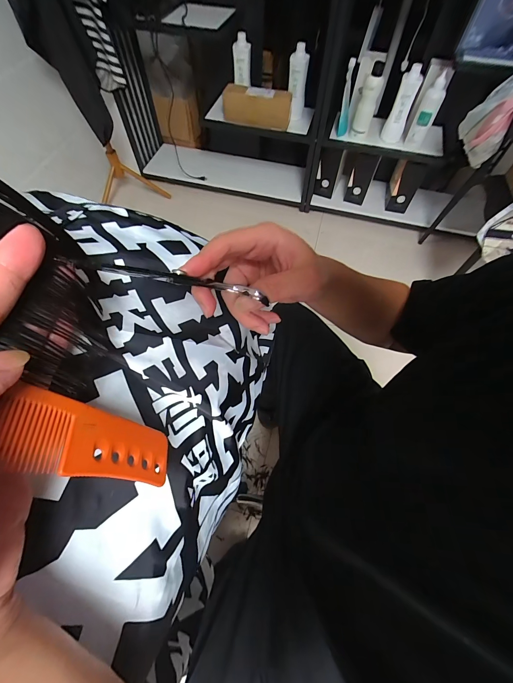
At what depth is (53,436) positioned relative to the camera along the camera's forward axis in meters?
0.126

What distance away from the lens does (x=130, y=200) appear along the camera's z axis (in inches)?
58.34

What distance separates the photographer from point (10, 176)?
140.9 centimetres

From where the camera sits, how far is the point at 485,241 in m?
0.945

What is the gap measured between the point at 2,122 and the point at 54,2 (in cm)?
62.3

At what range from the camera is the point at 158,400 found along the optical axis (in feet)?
0.717

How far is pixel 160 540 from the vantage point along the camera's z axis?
20.3cm

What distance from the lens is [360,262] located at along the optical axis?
1.611 metres

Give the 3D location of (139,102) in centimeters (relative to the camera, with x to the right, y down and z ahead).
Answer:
(-54.1, -110.5, 132.9)

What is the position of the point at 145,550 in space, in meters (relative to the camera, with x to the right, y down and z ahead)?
(-0.074, 0.140, 0.192)

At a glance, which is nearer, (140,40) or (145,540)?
(145,540)

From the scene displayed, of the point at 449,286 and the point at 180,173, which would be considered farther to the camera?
the point at 180,173

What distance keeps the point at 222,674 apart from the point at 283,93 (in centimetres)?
158.1

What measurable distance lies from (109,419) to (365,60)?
1485 millimetres

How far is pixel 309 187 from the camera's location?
4.612 ft

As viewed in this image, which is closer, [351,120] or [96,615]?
[96,615]

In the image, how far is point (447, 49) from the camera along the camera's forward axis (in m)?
0.991

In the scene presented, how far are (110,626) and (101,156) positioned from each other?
5.736ft

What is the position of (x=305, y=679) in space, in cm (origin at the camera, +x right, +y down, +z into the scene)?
(6.2, 43.0, 36.5)

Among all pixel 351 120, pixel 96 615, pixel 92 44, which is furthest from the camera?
pixel 351 120

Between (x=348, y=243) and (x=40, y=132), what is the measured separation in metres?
1.522

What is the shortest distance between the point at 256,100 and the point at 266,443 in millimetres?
1282

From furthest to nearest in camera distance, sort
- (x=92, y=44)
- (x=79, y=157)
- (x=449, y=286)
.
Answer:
1. (x=79, y=157)
2. (x=92, y=44)
3. (x=449, y=286)
